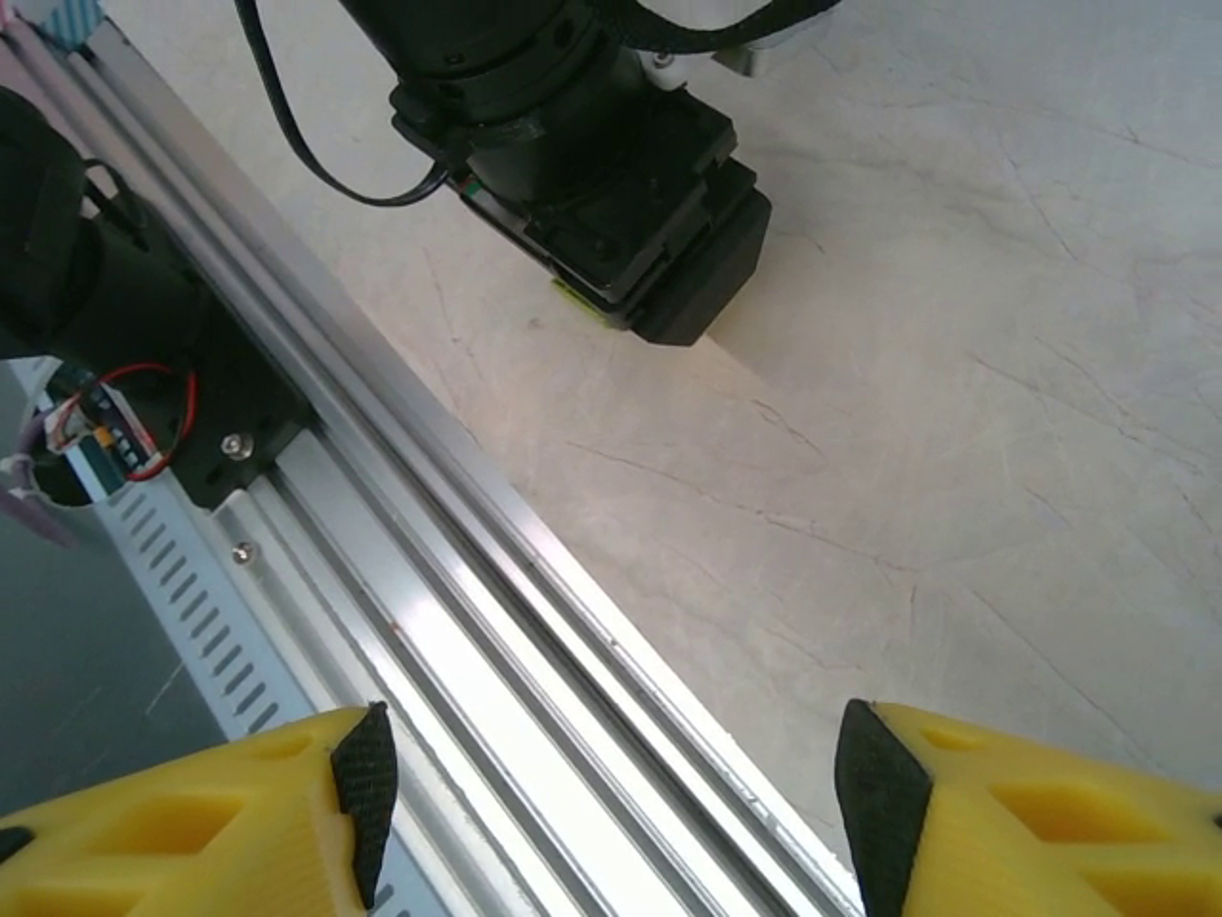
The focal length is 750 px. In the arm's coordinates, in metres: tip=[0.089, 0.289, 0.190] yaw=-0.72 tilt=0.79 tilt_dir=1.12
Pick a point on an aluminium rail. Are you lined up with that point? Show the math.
Aluminium rail: at (478, 631)
Spot straight below the gripper: (752, 709)
Offset right in the image ≈ -0.106 m
Offset up in the image ≈ 0.030 m
Image right, in the arm's axes = (cos(yaw), sin(yaw)) = (cos(-0.72), sin(-0.72)) = (0.752, -0.659)
Image up, in the arm's axes = (-sin(yaw), cos(yaw)) = (0.659, 0.752)
Move = offset right · image right + offset up · image up = -0.106 · (0.752, -0.659) + 0.030 · (0.659, 0.752) = (-0.060, 0.092) m
New position = tip + move = (0.089, 0.289) + (-0.060, 0.092) = (0.029, 0.381) m
Distance to move = √((-0.060)² + 0.092²) = 0.110 m
Lined up (within 0.02 m)? 0.110 ≥ 0.02, so no
